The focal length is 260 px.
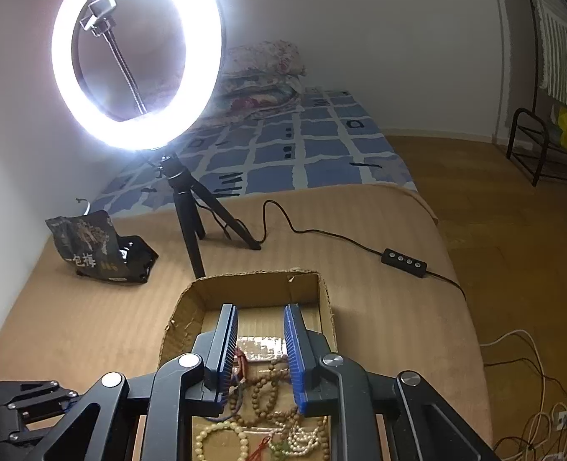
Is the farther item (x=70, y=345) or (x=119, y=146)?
(x=70, y=345)

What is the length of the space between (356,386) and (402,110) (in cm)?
167.5

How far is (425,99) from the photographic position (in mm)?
1275

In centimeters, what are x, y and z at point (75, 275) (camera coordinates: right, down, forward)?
(-46.6, 9.5, 43.5)

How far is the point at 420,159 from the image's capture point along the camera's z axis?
1219 mm

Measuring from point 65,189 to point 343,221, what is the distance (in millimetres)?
858

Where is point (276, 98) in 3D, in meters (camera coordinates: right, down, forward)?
(-0.018, -0.536, 0.946)

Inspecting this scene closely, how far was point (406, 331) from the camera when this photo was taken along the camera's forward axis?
10.72 inches

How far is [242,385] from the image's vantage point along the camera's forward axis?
0.790ft

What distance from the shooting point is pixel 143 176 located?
2.570ft

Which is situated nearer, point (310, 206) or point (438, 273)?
point (438, 273)

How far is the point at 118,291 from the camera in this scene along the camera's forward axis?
15.18 inches

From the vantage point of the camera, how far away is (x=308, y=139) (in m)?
0.760

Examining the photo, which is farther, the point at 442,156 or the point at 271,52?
the point at 442,156

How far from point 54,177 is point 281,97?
89.2cm

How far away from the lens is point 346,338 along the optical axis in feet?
0.923

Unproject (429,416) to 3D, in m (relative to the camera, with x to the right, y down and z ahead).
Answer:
(0.044, 0.053, 0.051)

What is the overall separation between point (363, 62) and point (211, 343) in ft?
5.109

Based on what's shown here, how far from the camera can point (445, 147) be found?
51.43 inches

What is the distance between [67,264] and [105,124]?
43.2 cm

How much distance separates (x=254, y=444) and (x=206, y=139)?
96.2 centimetres

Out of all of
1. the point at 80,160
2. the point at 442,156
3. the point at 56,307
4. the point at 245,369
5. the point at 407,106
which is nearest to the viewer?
the point at 245,369

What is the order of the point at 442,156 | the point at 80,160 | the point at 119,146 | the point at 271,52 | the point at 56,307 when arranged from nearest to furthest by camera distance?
the point at 119,146
the point at 56,307
the point at 80,160
the point at 271,52
the point at 442,156
